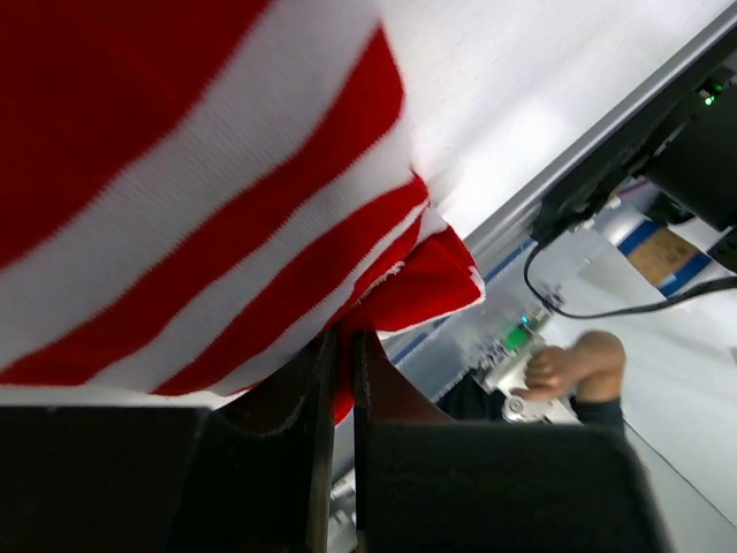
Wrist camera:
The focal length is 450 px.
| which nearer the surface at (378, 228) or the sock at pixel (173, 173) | The sock at pixel (173, 173). |
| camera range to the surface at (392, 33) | 3 inches. |
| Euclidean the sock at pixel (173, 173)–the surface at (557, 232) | 10 inches. |
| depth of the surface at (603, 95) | 7 inches. |
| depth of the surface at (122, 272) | 3 inches. |
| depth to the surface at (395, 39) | 3 inches. |
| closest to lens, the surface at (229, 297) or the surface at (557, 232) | The surface at (229, 297). |
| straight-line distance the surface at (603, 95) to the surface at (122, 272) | 7 inches. |
